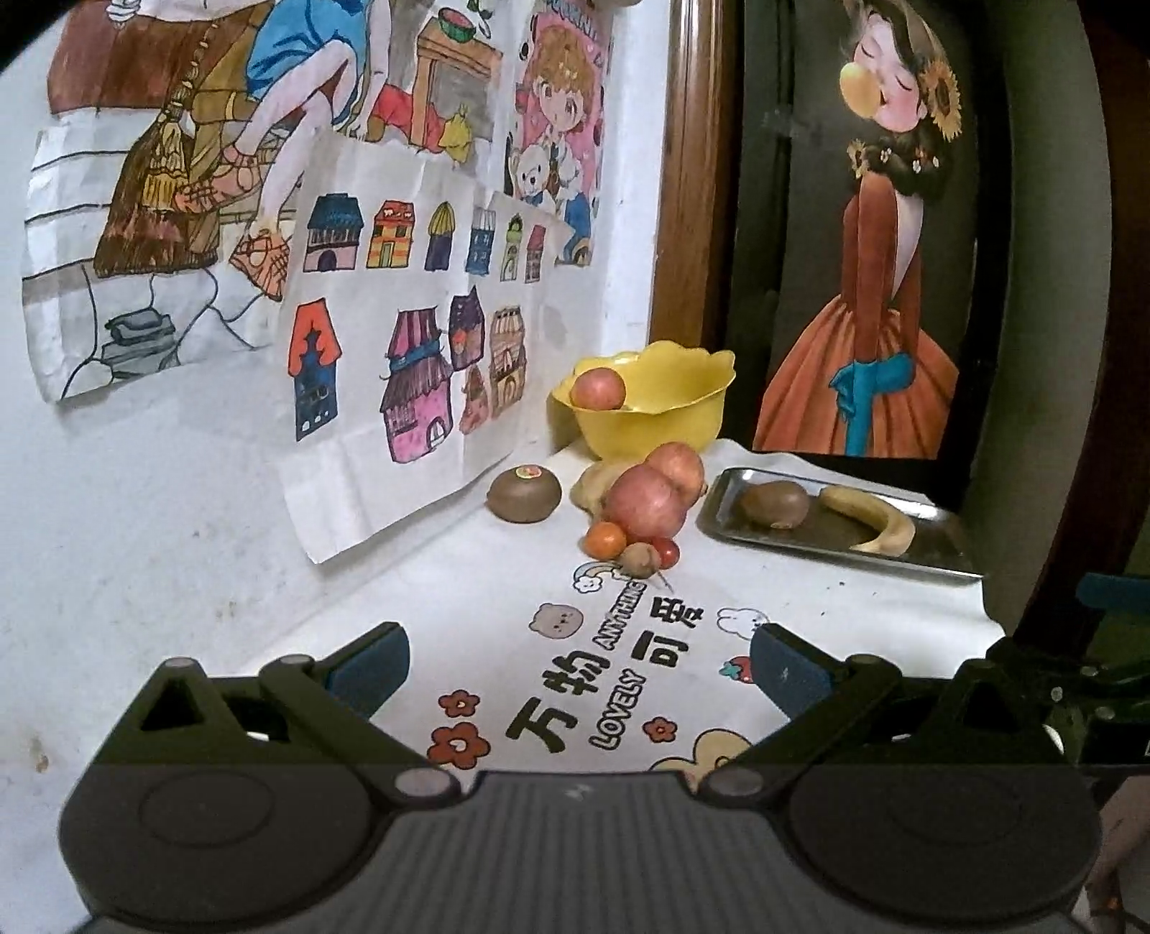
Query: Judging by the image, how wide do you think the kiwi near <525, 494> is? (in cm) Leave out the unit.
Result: 6.5
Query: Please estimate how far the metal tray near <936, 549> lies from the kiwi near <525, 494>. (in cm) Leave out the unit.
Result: 42.3
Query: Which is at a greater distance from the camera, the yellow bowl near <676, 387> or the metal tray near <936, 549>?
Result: yellow bowl
